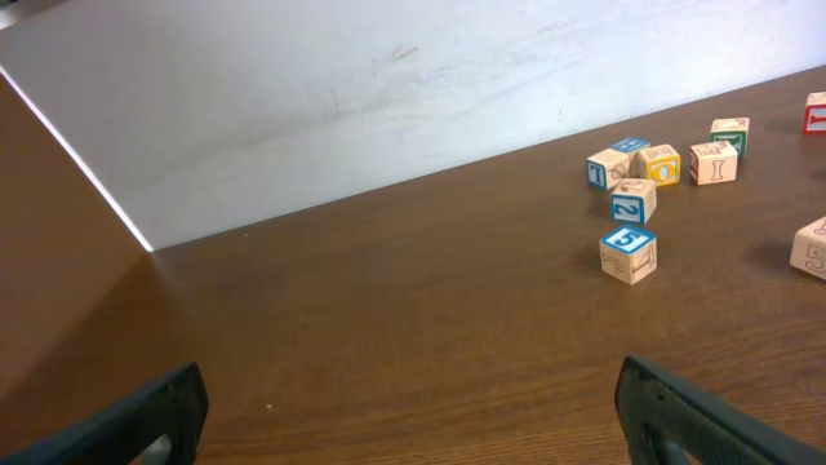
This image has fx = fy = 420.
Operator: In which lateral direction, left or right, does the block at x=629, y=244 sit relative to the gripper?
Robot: Pretty sure it's right.
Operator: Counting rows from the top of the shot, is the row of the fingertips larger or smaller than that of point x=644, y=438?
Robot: The row number is smaller for the fingertips.
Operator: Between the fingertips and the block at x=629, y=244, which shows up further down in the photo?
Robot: In the photo, the fingertips appear further down.
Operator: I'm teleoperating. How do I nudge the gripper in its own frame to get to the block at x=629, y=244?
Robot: You'd move 16.5 cm right, 7.6 cm down and 21.3 cm forward.
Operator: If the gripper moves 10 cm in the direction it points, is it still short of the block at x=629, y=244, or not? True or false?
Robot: True.
